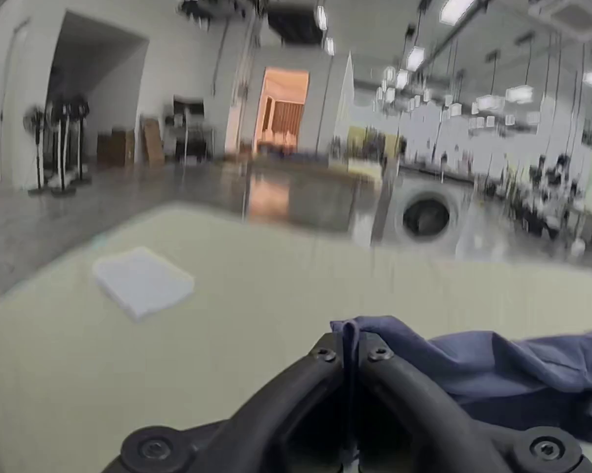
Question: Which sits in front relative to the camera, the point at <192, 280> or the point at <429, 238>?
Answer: The point at <192, 280>.

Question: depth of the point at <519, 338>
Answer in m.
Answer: Approx. 0.468 metres.

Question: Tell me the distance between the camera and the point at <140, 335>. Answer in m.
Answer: Approx. 0.412 metres.

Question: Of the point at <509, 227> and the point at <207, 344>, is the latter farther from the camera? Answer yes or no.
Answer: No.

